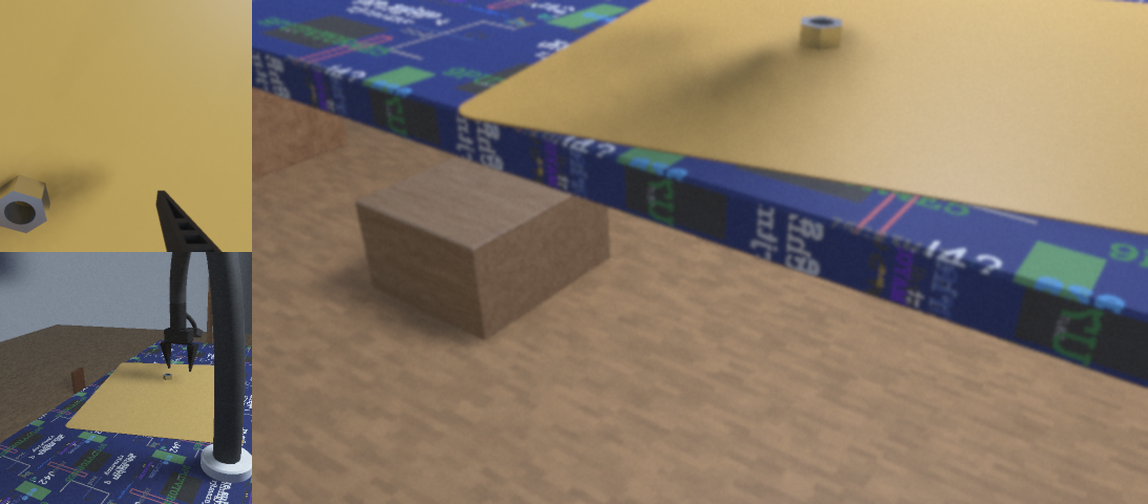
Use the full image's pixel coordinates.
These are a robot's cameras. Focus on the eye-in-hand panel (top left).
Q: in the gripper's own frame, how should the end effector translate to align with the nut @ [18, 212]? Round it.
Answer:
3 cm to the left and 3 cm down to line up with the nut @ [18, 212].
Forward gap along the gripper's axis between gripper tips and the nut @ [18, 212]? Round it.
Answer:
Around 2 cm forward.
